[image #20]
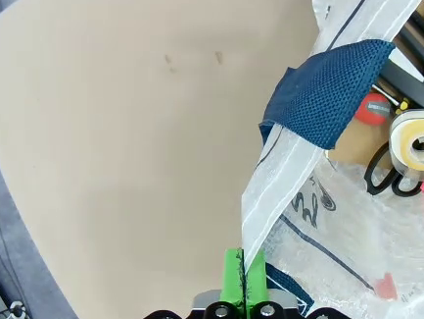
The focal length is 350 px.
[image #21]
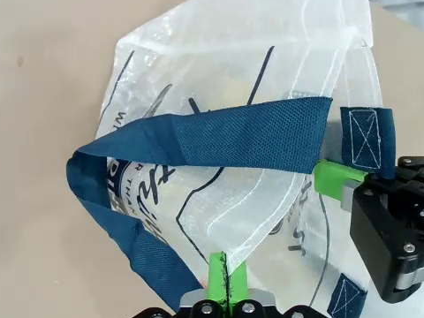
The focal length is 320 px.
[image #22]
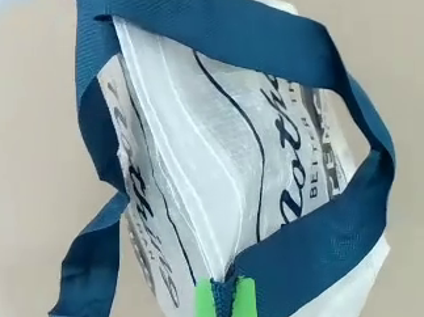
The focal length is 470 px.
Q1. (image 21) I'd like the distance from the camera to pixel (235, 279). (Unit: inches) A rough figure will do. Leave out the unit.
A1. 5

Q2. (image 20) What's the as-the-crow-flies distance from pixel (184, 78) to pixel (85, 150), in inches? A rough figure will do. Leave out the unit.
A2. 6

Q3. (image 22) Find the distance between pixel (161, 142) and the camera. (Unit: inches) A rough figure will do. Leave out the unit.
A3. 6

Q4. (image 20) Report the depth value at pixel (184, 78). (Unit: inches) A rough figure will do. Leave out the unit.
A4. 15

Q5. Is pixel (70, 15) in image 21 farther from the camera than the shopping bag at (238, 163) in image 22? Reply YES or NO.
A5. YES

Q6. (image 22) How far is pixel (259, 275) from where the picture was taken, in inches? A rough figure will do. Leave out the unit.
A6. 6

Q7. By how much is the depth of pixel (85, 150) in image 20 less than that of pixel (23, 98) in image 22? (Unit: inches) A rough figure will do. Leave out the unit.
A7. 4

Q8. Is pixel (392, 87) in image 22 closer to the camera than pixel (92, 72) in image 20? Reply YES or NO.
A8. NO

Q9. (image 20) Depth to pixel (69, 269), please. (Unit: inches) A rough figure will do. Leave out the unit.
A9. 20

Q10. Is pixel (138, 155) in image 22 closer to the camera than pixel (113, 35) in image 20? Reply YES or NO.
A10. YES

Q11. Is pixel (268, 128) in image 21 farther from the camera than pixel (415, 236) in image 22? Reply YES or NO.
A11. NO

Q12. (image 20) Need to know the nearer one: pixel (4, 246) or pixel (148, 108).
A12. pixel (148, 108)

